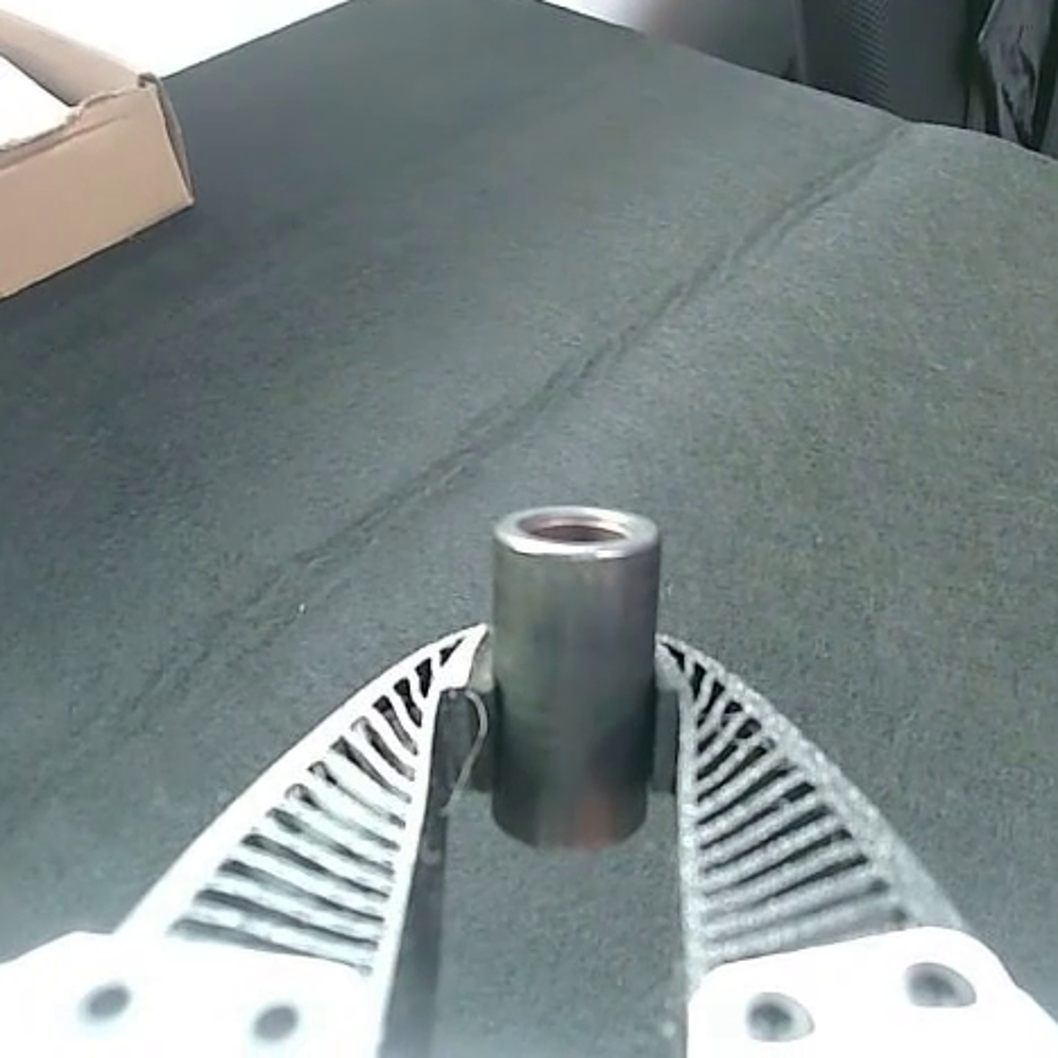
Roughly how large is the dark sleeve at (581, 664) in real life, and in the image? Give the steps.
Real size ~ 4.1 cm
Edges: (567, 848), (593, 509)
Size in the image = sqrt((593 - 567)**2 + (848 - 509)**2) = 340 px
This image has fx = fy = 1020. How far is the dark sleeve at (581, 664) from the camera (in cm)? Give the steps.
Depth = focal length * real size / size in the image = 1020 * 4.1 / 340 = 12.3 cm
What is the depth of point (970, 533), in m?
0.287
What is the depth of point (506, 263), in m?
0.381
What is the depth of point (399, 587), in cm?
27.6
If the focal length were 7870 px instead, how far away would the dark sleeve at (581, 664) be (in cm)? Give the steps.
Depth = focal length * real size / size in the image = 7870 * 4.1 / 340 = 94.9 cm
